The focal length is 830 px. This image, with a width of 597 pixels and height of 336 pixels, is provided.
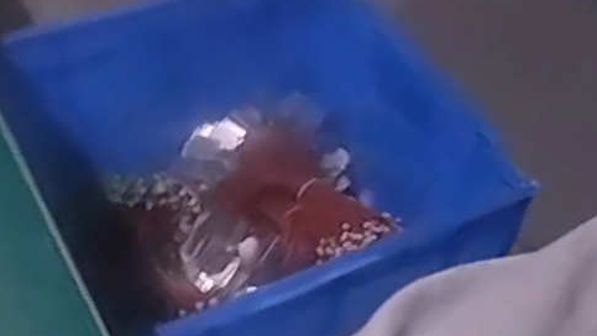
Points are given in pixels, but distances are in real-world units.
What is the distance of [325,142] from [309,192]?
134 millimetres

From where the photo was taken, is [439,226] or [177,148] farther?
[177,148]

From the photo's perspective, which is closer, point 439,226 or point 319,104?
point 439,226

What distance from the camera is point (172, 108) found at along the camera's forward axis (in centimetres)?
99.3

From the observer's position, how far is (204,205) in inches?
38.84

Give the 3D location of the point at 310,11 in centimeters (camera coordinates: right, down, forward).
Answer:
(1.4, -17.7, 95.3)

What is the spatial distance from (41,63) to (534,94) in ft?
5.028

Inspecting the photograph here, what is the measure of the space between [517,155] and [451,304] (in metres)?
2.009

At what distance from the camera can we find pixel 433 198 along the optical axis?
0.915 meters

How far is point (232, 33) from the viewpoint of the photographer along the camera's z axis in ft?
3.166

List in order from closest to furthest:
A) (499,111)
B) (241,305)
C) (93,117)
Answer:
(241,305) → (93,117) → (499,111)

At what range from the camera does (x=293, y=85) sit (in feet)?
3.351

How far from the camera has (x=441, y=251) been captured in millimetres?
707

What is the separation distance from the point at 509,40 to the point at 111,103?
1371 millimetres

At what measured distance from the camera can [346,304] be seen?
693 mm

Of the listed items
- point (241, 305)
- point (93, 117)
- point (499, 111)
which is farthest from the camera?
point (499, 111)

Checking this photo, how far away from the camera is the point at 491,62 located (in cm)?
219.9

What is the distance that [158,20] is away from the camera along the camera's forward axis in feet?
3.027

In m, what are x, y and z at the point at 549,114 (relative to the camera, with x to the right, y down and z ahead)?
(0.627, -0.134, 2.101)

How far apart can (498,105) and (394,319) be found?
2034mm

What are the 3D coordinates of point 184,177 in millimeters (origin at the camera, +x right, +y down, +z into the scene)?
(-136, 11, 992)

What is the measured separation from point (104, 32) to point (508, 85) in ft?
4.944

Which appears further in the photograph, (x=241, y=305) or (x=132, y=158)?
(x=132, y=158)
